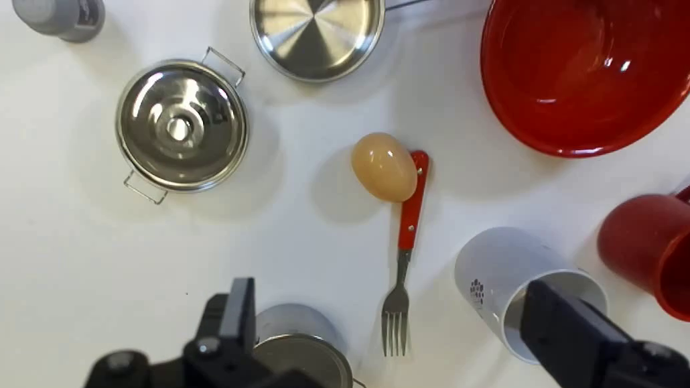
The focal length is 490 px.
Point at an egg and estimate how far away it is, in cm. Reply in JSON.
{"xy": [382, 161], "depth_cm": 38.6}
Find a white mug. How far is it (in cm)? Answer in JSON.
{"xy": [504, 260], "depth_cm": 39.6}
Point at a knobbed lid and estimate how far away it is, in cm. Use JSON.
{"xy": [182, 128], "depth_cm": 37.5}
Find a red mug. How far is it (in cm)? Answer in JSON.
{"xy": [661, 233], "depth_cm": 38.1}
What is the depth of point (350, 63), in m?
0.378
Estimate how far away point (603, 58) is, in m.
0.392
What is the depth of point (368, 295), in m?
0.459
